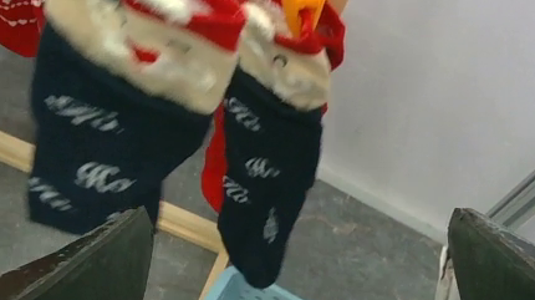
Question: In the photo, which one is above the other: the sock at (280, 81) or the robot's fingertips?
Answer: the sock at (280, 81)

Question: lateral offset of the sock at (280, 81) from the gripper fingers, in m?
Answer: 0.013 meters to the left

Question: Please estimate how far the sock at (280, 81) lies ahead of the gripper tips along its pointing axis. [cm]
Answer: 14.9 centimeters

